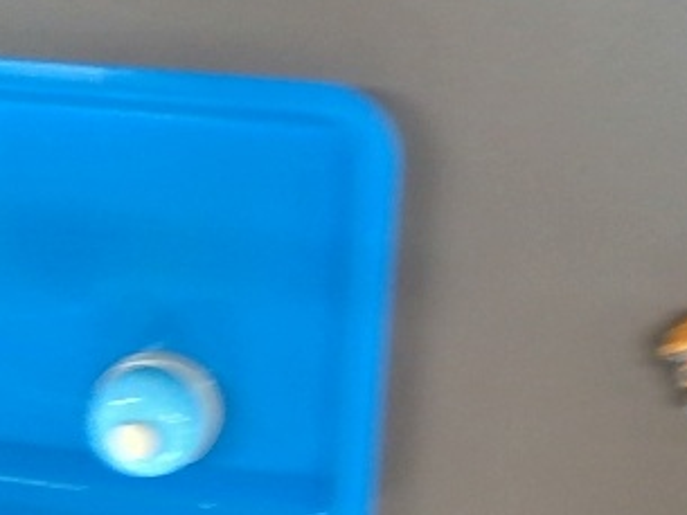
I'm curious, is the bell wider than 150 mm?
No.
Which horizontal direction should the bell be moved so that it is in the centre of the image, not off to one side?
Right.
